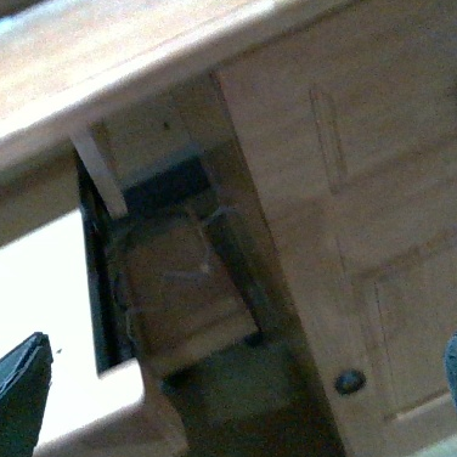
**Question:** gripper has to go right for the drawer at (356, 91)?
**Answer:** Yes

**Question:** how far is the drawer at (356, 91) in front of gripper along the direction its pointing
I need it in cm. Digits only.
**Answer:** 30.0

